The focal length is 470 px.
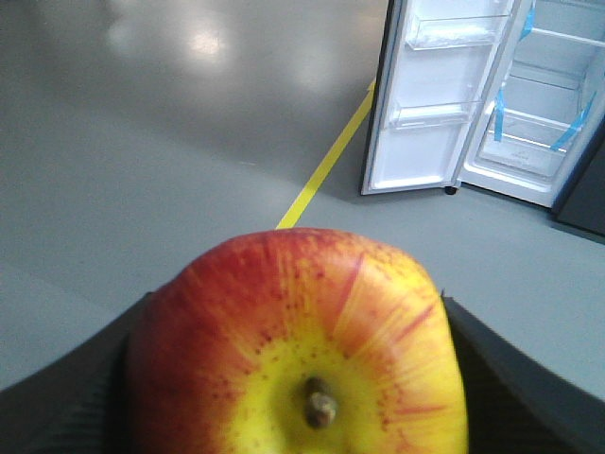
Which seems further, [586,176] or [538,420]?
[586,176]

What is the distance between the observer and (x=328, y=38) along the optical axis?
281.6 centimetres

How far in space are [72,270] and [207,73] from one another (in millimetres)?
1346

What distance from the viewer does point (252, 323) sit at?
8.6 centimetres

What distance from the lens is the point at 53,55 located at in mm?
2644

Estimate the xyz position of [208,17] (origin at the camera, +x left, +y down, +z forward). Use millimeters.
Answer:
(592, -1247, 2999)

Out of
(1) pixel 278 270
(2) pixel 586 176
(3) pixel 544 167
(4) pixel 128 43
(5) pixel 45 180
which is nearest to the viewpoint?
(1) pixel 278 270

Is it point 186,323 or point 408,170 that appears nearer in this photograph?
point 186,323

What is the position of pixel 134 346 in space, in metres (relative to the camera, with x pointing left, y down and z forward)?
(0.032, 0.026, 0.091)

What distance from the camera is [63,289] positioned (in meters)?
1.537

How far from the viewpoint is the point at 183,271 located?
9.7 centimetres

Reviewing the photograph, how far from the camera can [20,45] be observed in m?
2.719

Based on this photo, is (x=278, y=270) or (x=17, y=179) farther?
(x=17, y=179)

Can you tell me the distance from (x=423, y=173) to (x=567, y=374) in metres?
0.800

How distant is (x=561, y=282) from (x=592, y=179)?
362mm

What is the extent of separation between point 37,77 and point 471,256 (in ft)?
7.604

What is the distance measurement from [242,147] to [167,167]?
0.335 meters

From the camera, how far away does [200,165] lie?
1.986 m

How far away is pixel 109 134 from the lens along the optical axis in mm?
2129

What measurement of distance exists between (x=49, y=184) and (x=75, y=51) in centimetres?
115.5

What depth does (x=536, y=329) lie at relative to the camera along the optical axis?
145.2 centimetres

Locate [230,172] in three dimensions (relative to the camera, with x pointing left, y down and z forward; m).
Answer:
(0.297, -0.166, 1.954)

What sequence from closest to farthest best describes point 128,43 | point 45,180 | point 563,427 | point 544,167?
point 563,427 → point 544,167 → point 45,180 → point 128,43
